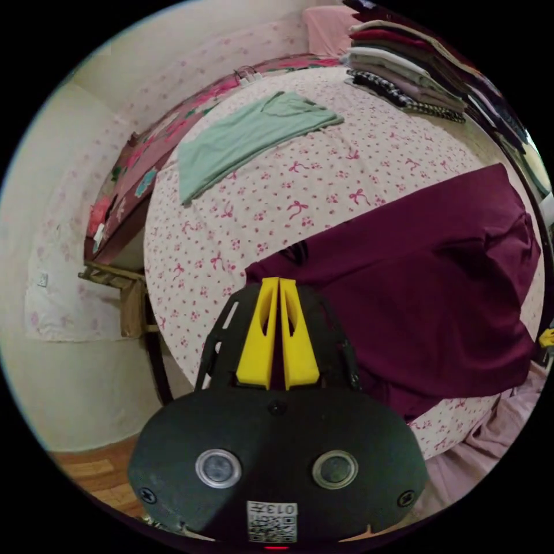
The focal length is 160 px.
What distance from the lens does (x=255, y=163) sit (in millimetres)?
231

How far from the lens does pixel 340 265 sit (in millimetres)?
162

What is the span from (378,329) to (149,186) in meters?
0.901

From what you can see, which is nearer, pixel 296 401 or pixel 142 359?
pixel 296 401

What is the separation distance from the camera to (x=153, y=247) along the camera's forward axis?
0.908ft

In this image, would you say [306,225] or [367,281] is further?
[306,225]

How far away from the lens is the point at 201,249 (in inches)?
9.19

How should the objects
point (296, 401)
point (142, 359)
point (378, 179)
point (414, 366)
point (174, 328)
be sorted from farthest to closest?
point (142, 359) → point (174, 328) → point (378, 179) → point (414, 366) → point (296, 401)

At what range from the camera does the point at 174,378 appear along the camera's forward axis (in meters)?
1.096

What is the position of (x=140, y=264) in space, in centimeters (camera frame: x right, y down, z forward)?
(-117.7, -13.3, 107.6)

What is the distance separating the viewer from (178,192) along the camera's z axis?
11.18 inches

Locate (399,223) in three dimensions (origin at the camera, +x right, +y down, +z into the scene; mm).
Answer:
(136, -65, 148)

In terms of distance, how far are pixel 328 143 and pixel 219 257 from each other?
0.254 metres

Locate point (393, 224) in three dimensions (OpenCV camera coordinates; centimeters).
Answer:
(12.9, -6.3, 15.0)

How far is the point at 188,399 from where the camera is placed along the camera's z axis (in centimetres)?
4.4

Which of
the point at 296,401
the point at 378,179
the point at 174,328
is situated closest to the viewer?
the point at 296,401

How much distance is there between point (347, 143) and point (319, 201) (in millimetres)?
136

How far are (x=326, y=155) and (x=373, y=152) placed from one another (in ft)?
0.261

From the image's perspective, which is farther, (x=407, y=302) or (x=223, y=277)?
(x=223, y=277)

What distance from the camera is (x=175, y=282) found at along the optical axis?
0.240 m

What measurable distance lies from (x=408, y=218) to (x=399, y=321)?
0.117m

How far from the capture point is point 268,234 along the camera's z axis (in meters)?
0.205

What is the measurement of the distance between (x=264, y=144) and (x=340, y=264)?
24.7cm
